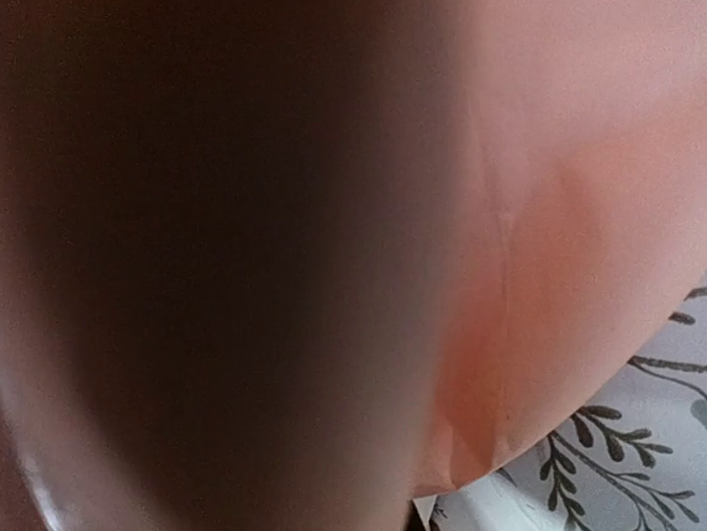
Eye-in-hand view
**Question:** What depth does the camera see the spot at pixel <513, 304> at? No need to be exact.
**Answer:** 8cm

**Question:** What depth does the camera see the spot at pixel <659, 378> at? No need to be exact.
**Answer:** 6cm

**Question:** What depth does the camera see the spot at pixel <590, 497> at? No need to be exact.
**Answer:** 7cm

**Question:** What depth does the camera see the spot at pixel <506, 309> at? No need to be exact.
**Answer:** 8cm

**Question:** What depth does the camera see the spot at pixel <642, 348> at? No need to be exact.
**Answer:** 6cm

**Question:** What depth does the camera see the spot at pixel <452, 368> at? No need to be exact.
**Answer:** 9cm

